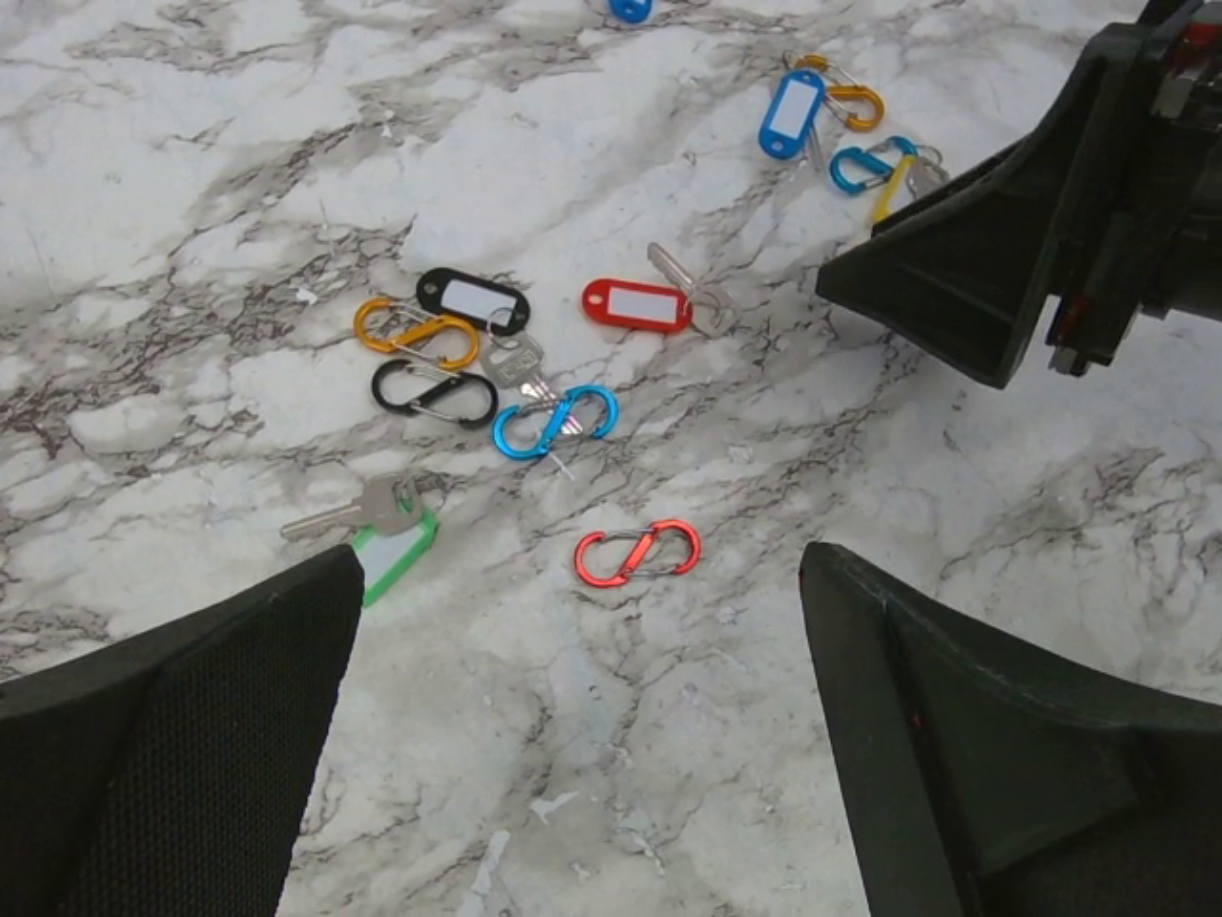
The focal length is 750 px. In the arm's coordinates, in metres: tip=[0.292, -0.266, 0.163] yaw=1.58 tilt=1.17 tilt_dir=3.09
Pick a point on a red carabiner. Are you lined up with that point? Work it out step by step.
Red carabiner: at (646, 535)
Where the gripper would land if lowered straight down: (539, 624)
Offset right in the image ≈ 0.041 m
Offset up in the image ≈ 0.035 m
Image right, in the arm's axes = (cos(yaw), sin(yaw)) = (cos(1.58), sin(1.58)) = (-0.009, 1.000)
Image up, in the arm's axes = (-sin(yaw), cos(yaw)) = (-1.000, -0.009)
Move = offset right × image right + offset up × image up = 0.041 × (-0.009, 1.000) + 0.035 × (-1.000, -0.009) = (-0.035, 0.041) m
Target = tip + move = (0.292, -0.266) + (-0.035, 0.041) = (0.257, -0.225) m
Length of the move = √((-0.035)² + 0.041²) = 0.054 m
Lined up (within 0.02 m)? 0.054 ≥ 0.02, so no
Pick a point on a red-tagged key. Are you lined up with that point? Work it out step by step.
Red-tagged key: at (625, 304)
Where the gripper would land if lowered straight down: (539, 624)
Offset right in the image ≈ 0.033 m
Offset up in the image ≈ 0.136 m
Image right, in the arm's axes = (cos(yaw), sin(yaw)) = (cos(1.58), sin(1.58)) = (-0.009, 1.000)
Image up, in the arm's axes = (-sin(yaw), cos(yaw)) = (-1.000, -0.009)
Move = offset right × image right + offset up × image up = 0.033 × (-0.009, 1.000) + 0.136 × (-1.000, -0.009) = (-0.136, 0.032) m
Target = tip + move = (0.292, -0.266) + (-0.136, 0.032) = (0.156, -0.234) m
Length of the move = √((-0.136)² + 0.032²) = 0.140 m
Lined up (within 0.02 m)? 0.140 ≥ 0.02, so no
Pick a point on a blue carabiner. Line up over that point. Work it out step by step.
Blue carabiner: at (562, 409)
Where the gripper would land if lowered straight down: (539, 624)
Offset right in the image ≈ 0.007 m
Offset up in the image ≈ 0.084 m
Image right, in the arm's axes = (cos(yaw), sin(yaw)) = (cos(1.58), sin(1.58)) = (-0.009, 1.000)
Image up, in the arm's axes = (-sin(yaw), cos(yaw)) = (-1.000, -0.009)
Move = offset right × image right + offset up × image up = 0.007 × (-0.009, 1.000) + 0.084 × (-1.000, -0.009) = (-0.084, 0.006) m
Target = tip + move = (0.292, -0.266) + (-0.084, 0.006) = (0.208, -0.260) m
Length of the move = √((-0.084)² + 0.006²) = 0.084 m
Lined up before moving (within 0.02 m)? 0.084 ≥ 0.02, so no
